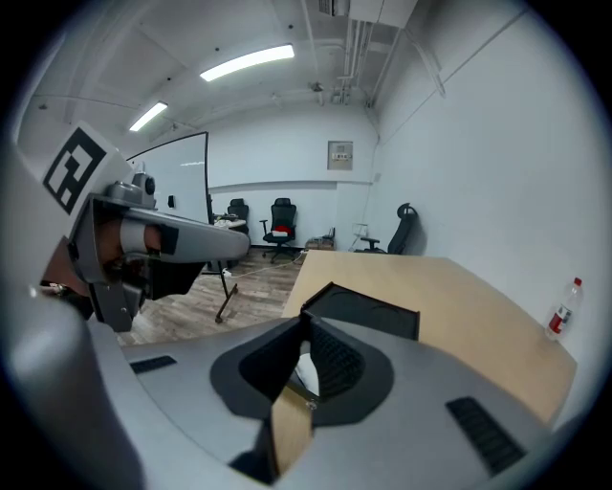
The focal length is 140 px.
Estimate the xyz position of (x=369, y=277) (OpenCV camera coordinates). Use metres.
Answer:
(0.271, 0.139, 0.605)

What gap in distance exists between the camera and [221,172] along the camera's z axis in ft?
9.418

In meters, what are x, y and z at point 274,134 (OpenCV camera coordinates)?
(-0.692, -2.291, 2.495)

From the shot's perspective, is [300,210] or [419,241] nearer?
[419,241]

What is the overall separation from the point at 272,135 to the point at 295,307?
10.856ft

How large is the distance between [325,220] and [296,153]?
1.486 meters

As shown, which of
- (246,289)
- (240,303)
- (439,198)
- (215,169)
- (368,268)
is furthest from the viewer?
(215,169)

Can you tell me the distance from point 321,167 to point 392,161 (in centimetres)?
132.4

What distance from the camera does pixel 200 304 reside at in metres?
1.442

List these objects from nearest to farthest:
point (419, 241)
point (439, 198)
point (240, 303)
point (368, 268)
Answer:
1. point (368, 268)
2. point (439, 198)
3. point (419, 241)
4. point (240, 303)

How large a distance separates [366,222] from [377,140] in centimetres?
167.6

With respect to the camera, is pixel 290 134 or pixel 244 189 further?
pixel 244 189

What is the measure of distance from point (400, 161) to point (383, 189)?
61.3 cm

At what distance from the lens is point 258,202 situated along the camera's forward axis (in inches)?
120.11

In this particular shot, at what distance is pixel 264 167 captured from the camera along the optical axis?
273.2 cm

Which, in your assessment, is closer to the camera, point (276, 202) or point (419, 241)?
point (419, 241)

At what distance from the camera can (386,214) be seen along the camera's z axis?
200.8 cm

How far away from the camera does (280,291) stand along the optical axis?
1.883 m

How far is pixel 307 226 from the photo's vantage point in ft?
10.031

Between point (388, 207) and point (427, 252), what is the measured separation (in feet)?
3.581

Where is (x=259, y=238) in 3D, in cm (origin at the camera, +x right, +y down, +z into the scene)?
(-116.5, -16.7, 332.5)

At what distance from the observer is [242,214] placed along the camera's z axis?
307.0cm

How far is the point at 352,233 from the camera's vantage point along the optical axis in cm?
292.1
